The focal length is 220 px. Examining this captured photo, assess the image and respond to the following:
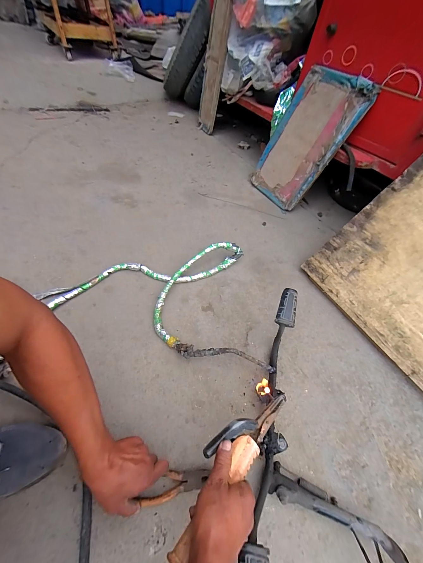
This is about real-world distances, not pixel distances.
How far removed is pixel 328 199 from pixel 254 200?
35.4cm

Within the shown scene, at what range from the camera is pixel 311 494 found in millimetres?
418

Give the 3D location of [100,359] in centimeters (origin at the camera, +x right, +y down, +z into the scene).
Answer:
(-26.9, 19.0, 54.2)

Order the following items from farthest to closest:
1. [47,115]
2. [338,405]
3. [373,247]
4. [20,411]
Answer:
[47,115]
[373,247]
[338,405]
[20,411]

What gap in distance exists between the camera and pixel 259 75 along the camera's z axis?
0.964m

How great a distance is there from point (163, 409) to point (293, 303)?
1.262 ft

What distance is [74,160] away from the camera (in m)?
1.008

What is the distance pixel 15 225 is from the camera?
29.82 inches

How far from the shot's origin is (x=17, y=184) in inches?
34.41

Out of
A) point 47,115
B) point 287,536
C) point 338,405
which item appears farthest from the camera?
point 47,115

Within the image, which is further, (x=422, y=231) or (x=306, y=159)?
(x=306, y=159)

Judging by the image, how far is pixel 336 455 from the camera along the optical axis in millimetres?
477

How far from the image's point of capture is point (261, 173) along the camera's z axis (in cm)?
100.8

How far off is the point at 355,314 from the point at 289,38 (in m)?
1.071

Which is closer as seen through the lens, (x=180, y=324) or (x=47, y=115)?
(x=180, y=324)

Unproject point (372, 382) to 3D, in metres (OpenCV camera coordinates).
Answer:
(0.413, 0.260, 0.575)

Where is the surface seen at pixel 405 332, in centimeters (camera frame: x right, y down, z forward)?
(50.2, 13.2, 58.0)

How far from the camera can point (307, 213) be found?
97.4 cm

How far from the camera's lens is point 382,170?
78.4 cm

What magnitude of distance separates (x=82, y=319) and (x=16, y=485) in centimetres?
32.3

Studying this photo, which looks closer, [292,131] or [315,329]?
[315,329]

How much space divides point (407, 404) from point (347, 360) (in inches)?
6.12

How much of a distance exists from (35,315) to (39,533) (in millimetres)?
394
